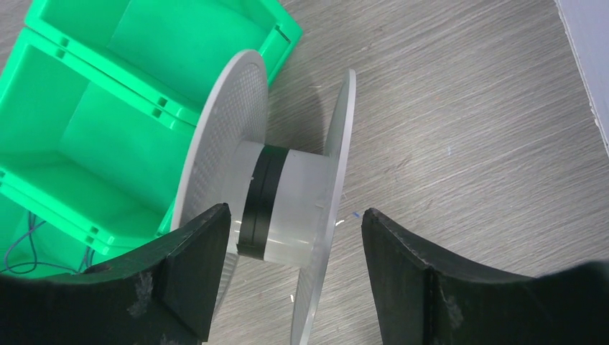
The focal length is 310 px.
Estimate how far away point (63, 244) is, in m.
0.34
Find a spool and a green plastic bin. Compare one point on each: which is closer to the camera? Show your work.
Spool: pixel (278, 183), depth ≈ 19.3 cm
Green plastic bin: pixel (94, 146), depth ≈ 32.6 cm
Compare the depths: 19.3 < 32.6
Closer: spool
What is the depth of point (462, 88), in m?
0.31
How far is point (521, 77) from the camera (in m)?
0.30
